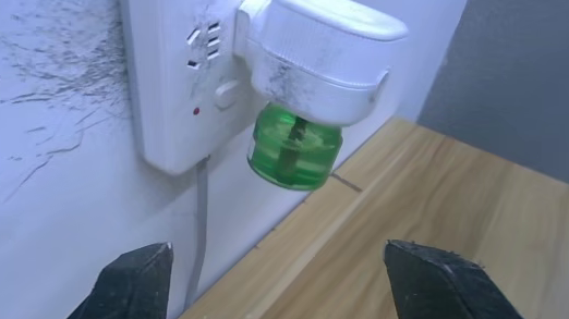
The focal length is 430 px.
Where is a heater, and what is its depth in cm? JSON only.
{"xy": [326, 47], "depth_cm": 15.3}
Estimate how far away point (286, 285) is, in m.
0.395
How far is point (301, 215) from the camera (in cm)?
46.2
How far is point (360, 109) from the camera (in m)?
0.169
